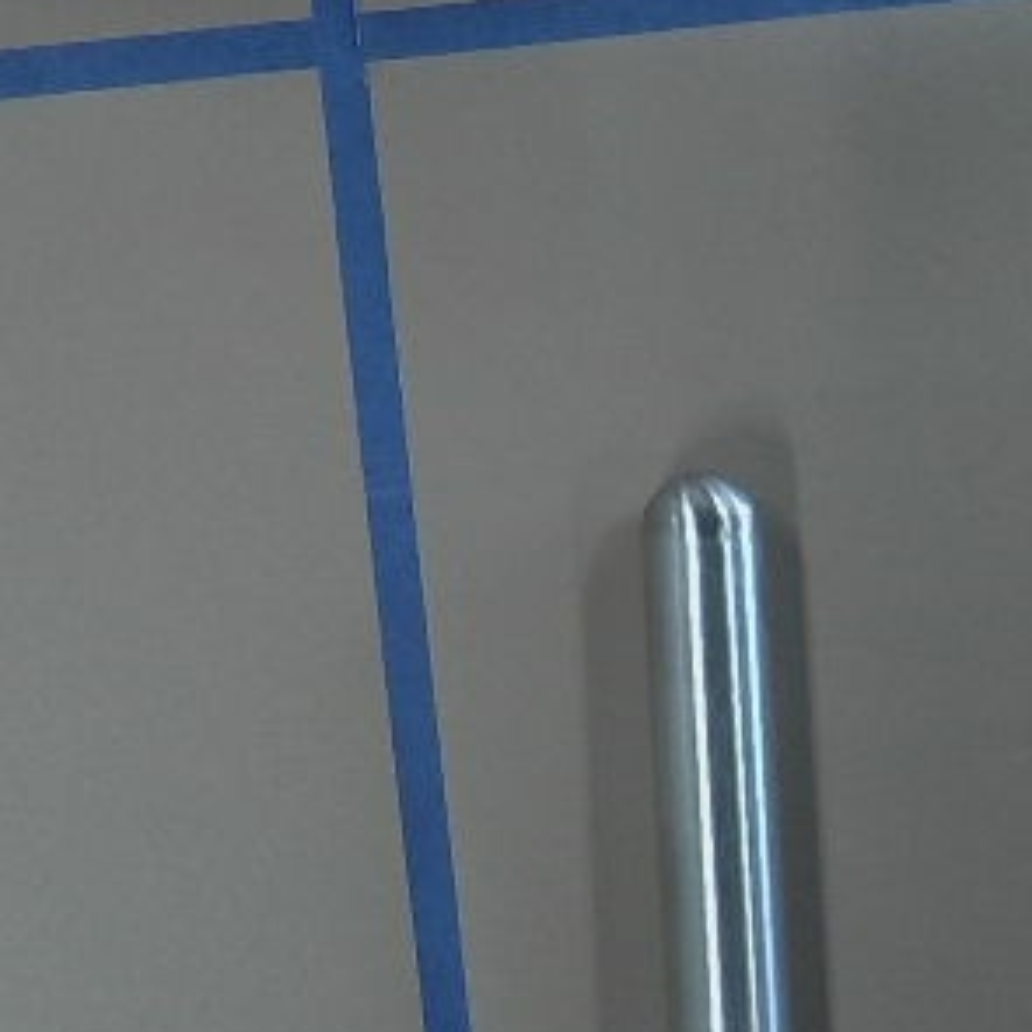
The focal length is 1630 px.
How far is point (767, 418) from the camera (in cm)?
34.1
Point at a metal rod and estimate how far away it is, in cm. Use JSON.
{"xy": [711, 743], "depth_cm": 33.2}
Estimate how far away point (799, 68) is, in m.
0.335
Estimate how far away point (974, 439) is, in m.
0.342
